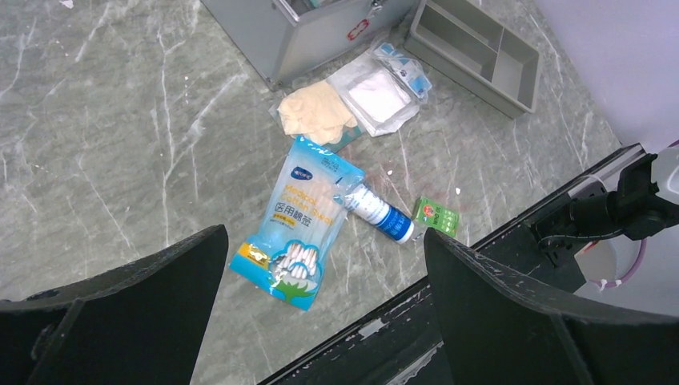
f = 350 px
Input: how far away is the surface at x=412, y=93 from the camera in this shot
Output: roughly 47.3 centimetres
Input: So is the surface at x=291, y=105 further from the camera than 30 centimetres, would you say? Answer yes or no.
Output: yes
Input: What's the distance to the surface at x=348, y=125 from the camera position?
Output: roughly 43.3 centimetres
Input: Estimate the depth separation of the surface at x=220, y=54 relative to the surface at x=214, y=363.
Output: roughly 9.1 centimetres
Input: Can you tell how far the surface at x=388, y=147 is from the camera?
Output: roughly 45.4 centimetres
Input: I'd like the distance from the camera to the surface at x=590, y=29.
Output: roughly 67.3 centimetres
